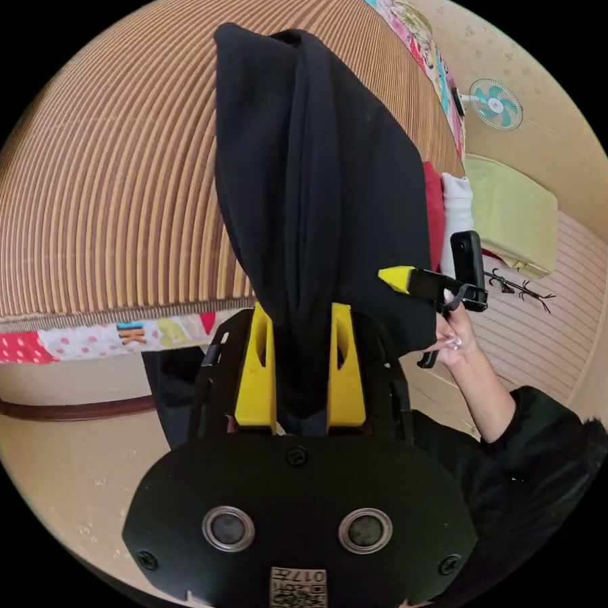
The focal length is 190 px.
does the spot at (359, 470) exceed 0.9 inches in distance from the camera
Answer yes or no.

Yes

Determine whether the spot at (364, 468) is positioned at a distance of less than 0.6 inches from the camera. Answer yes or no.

No

